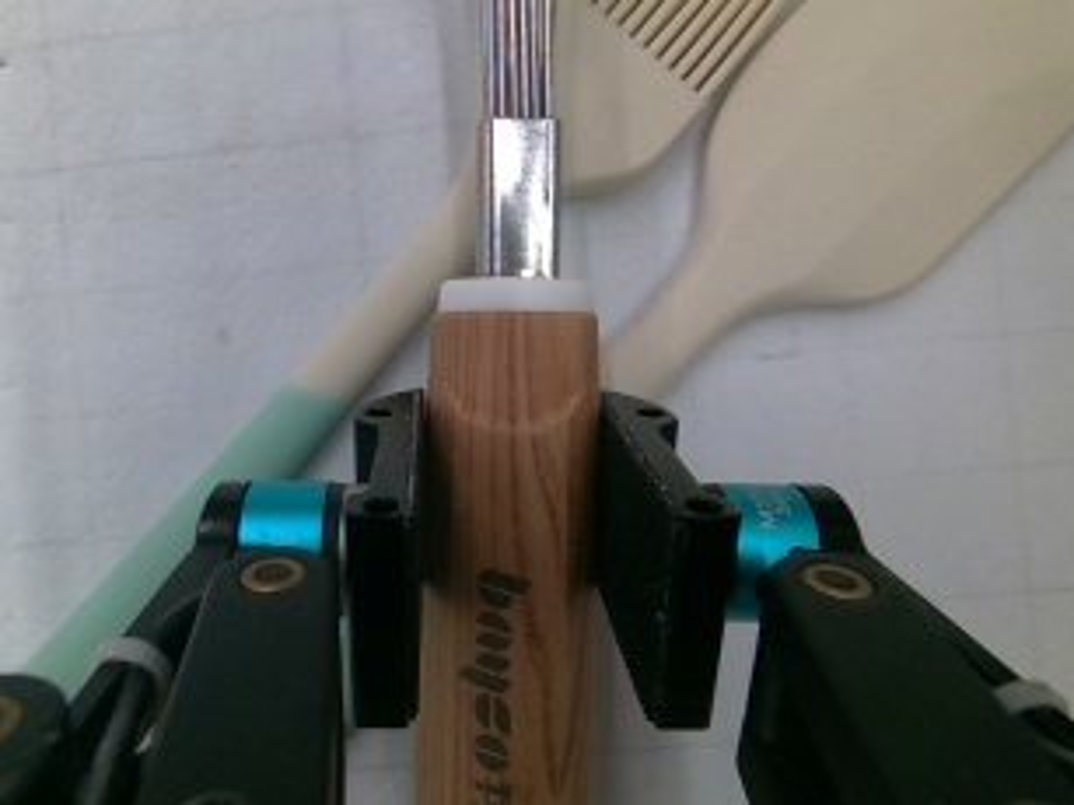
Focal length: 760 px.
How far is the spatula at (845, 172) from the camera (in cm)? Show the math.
Actual size ≈ 4.0 cm
Edges: (746, 75), (936, 261)
Size in pixels = √((936 - 746)² + (261 - 75)²) = 266 px
Depth = focal length × actual size / size in pixels = 760 × 4.0 / 266 = 11.4 cm
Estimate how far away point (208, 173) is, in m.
0.12
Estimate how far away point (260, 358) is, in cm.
11.8
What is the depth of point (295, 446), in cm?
11.5
